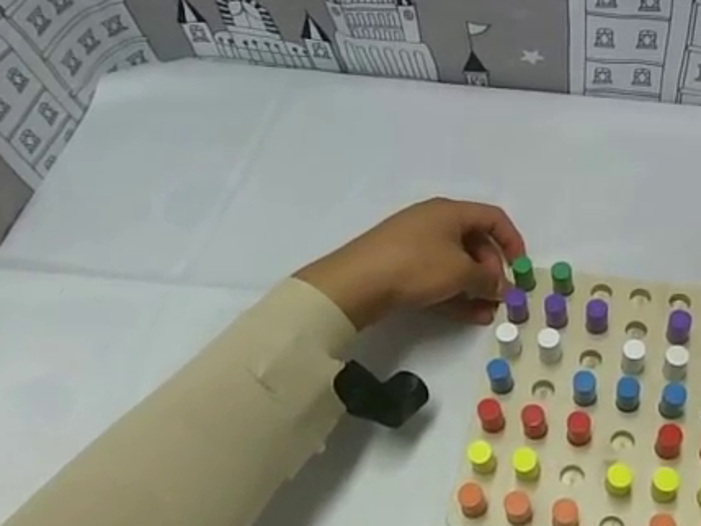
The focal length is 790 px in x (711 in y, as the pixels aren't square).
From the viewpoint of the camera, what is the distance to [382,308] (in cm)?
47.2

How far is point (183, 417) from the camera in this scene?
403 millimetres

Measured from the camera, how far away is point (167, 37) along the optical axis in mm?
756

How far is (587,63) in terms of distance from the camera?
605mm

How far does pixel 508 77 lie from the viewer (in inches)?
25.59

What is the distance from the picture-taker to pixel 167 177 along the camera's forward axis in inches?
27.07

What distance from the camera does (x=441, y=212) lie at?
0.51 meters

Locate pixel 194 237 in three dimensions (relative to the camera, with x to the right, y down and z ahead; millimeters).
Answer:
(-114, -24, 643)

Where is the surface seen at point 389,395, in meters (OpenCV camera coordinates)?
(0.024, 0.085, 0.478)

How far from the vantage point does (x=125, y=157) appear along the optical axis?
707 mm

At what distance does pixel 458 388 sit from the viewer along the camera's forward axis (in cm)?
52.1

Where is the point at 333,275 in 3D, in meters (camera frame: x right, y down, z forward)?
(-0.009, 0.007, 0.459)

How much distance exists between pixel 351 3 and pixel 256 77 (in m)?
0.15

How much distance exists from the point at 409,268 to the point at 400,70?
0.949 ft
